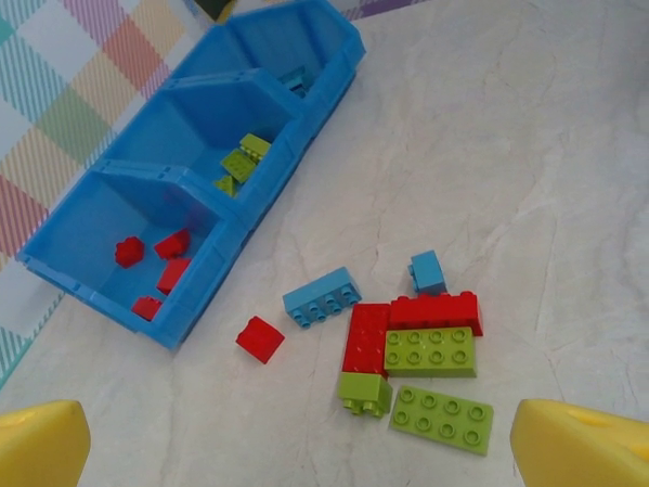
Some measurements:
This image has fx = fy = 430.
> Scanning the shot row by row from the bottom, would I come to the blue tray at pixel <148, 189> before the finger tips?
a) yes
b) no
b)
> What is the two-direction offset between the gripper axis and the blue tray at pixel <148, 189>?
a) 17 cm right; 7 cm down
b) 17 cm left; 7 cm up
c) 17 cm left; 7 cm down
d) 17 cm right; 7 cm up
c)
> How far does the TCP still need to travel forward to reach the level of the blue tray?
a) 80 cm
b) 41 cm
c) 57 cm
b)
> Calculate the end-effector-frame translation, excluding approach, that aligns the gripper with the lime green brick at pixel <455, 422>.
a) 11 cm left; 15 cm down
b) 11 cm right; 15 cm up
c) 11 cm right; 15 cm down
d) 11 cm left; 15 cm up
c)
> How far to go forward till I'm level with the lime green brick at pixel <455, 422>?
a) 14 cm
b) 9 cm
a)
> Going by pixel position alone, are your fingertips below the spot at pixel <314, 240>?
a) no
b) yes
b)
